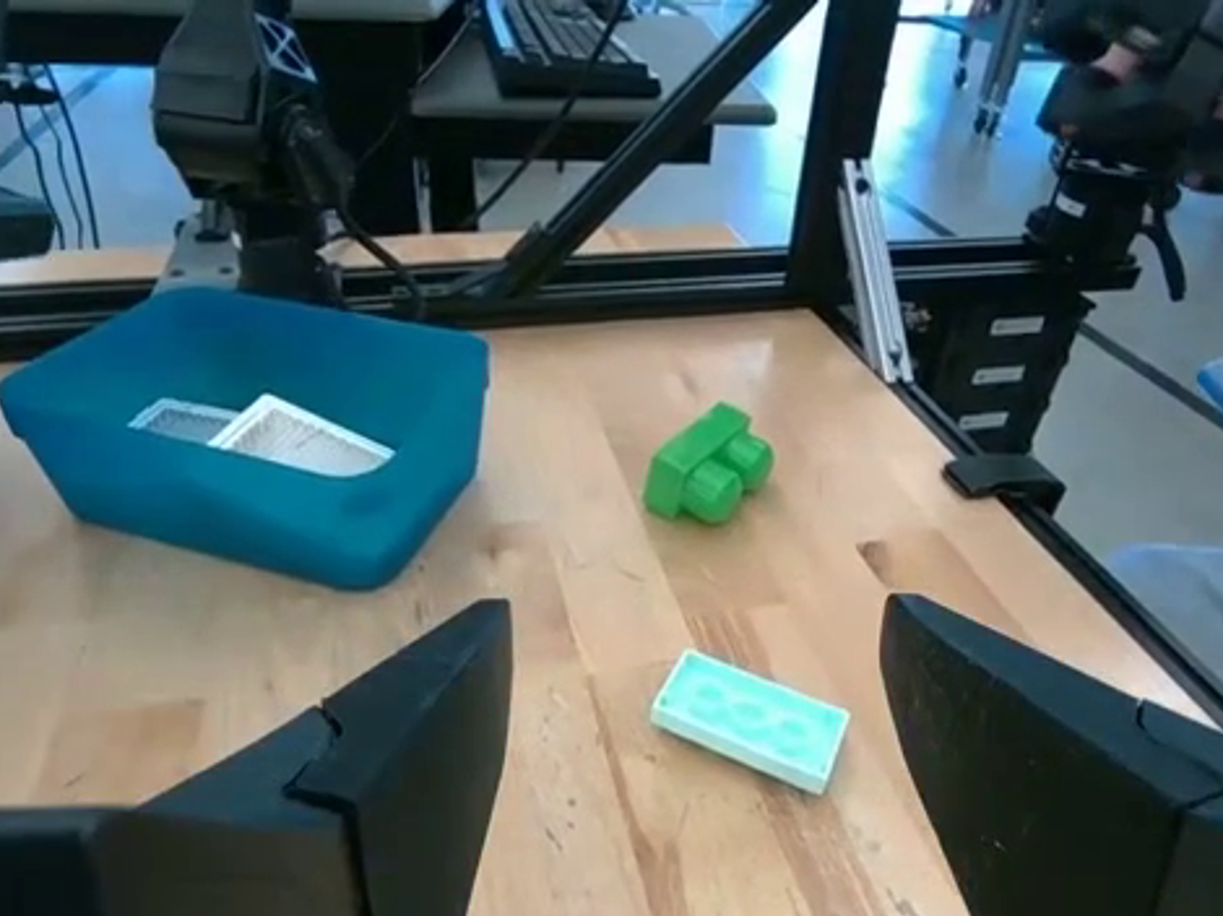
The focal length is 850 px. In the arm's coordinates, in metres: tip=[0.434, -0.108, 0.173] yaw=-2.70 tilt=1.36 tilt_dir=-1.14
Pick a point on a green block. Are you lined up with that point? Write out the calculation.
Green block: at (703, 467)
Where the gripper would land if lowered vertically: below the image
Offset right in the image: about 0.036 m
Offset up in the image: about 0.254 m
Image right, in the arm's axes = (cos(yaw), sin(yaw)) = (cos(-2.70), sin(-2.70)) = (-0.904, -0.427)
Image up, in the arm's axes = (-sin(yaw), cos(yaw)) = (0.427, -0.904)
Move = offset right * image right + offset up * image up = 0.036 * (-0.904, -0.427) + 0.254 * (0.427, -0.904) = (0.076, -0.245) m
New position = tip + move = (0.434, -0.108) + (0.076, -0.245) = (0.510, -0.353) m
Length of the move = sqrt(0.076^2 + (-0.245)^2) = 0.257 m
Lined up (within 0.02 m)? 0.257 >= 0.02, so no
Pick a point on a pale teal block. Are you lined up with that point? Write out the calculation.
Pale teal block: at (750, 722)
Where the gripper would land if lowered vertically: below the image
Offset right in the image: about 0.044 m
Offset up in the image: about 0.122 m
Image right, in the arm's axes = (cos(yaw), sin(yaw)) = (cos(-2.70), sin(-2.70)) = (-0.904, -0.427)
Image up, in the arm's axes = (-sin(yaw), cos(yaw)) = (0.427, -0.904)
Move = offset right * image right + offset up * image up = 0.044 * (-0.904, -0.427) + 0.122 * (0.427, -0.904) = (0.012, -0.129) m
New position = tip + move = (0.434, -0.108) + (0.012, -0.129) = (0.446, -0.237) m
Length of the move = sqrt(0.012^2 + (-0.129)^2) = 0.130 m
Lined up (within 0.02 m)? 0.130 >= 0.02, so no
